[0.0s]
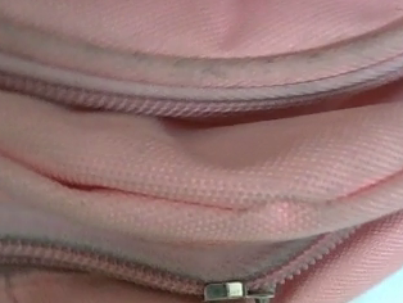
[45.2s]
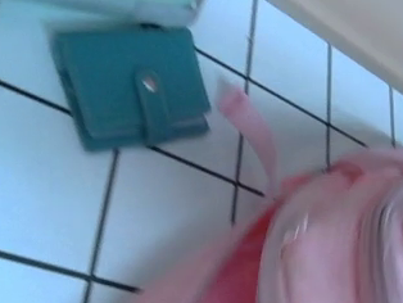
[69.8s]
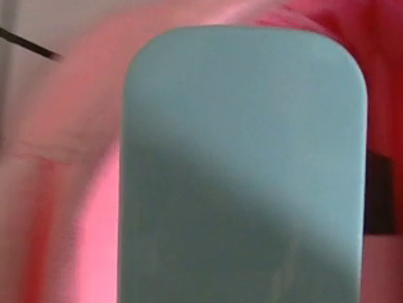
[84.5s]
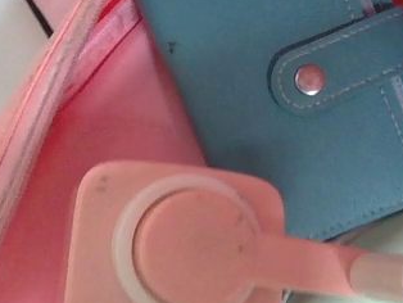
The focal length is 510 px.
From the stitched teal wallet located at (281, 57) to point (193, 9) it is 0.032 m.
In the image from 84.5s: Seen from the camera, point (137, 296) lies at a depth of 0.113 m.
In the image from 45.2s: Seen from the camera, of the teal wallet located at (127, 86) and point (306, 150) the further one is point (306, 150).
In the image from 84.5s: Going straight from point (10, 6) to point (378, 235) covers 0.187 m.
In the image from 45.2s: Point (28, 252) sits 0.283 m from the camera.
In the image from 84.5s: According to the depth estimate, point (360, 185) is 0.160 m from the camera.
